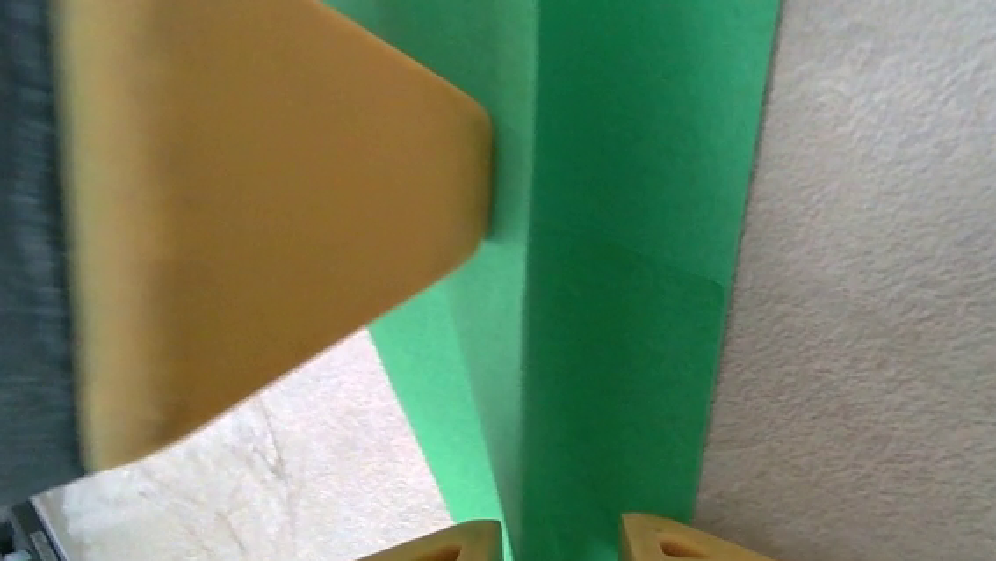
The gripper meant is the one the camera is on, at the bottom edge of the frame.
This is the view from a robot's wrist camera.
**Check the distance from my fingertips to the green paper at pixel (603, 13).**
I'd put it at 7.0 centimetres.

